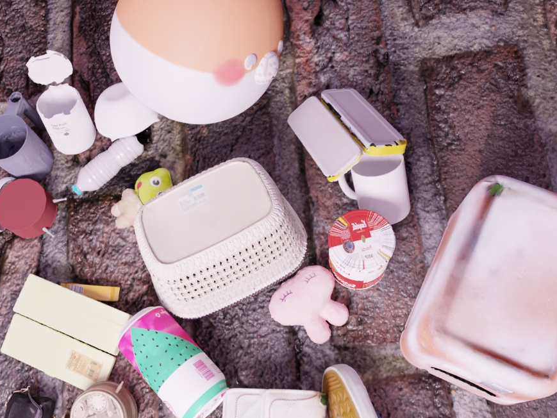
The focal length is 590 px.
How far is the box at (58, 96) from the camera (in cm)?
97.1
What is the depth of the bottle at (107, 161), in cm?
98.7
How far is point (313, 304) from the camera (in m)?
0.831
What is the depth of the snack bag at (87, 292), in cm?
93.6
